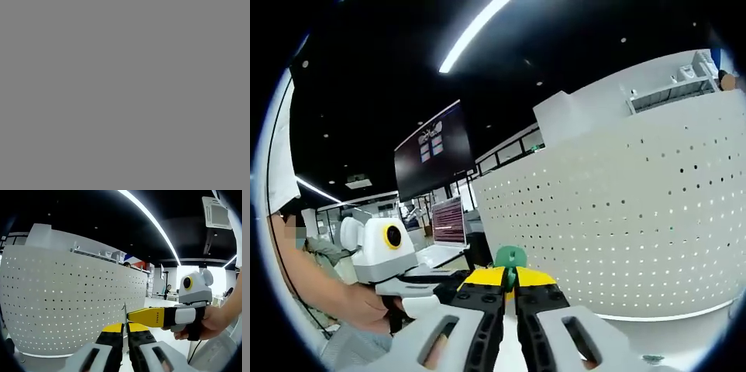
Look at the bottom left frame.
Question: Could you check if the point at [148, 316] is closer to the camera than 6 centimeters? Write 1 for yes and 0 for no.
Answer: 0

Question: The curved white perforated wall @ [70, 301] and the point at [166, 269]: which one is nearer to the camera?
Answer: the curved white perforated wall @ [70, 301]

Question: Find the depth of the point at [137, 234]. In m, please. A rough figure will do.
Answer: 2.59 meters

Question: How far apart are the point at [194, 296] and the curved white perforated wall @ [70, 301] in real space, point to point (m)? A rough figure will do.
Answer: 0.30 meters

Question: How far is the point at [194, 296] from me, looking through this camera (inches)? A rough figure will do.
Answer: 4 inches

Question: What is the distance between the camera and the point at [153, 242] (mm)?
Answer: 2994 millimeters

